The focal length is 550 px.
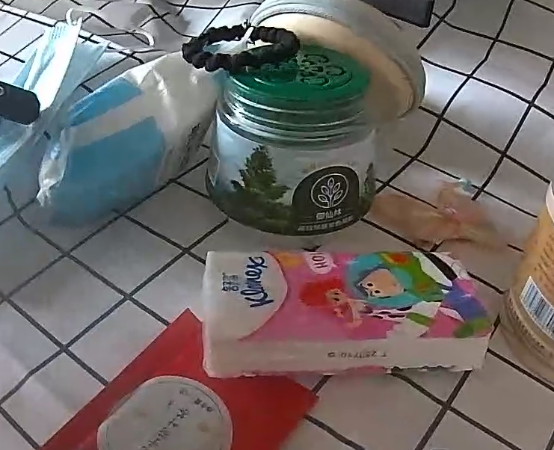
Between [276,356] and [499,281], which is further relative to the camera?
[499,281]

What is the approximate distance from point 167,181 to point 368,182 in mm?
100

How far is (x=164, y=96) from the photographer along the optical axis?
0.246m

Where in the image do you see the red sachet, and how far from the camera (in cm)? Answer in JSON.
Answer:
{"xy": [169, 442], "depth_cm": 18.4}

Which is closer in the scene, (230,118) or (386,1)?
(230,118)

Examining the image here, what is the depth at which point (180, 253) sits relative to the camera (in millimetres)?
262

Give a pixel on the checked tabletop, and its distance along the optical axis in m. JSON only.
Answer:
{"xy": [513, 45], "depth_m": 0.345}

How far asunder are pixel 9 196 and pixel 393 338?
8.03 inches

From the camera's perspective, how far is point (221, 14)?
42.4 centimetres

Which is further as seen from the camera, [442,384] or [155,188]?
[155,188]

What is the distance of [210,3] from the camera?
1.455ft

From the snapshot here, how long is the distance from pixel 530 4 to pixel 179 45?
263 millimetres

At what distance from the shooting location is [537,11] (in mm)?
342

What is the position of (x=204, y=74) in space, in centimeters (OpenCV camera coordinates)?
(-3.3, -7.1, 24.9)

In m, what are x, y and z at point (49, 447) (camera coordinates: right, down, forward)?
(-0.084, 0.079, 0.177)

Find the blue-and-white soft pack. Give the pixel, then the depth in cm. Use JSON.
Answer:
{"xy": [131, 135], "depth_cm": 24.2}

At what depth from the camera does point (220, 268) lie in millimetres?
221

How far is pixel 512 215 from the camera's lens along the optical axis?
301 mm

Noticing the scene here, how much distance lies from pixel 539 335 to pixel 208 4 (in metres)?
0.370

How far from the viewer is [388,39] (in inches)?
10.28

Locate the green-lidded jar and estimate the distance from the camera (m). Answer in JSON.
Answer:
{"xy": [296, 143], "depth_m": 0.230}
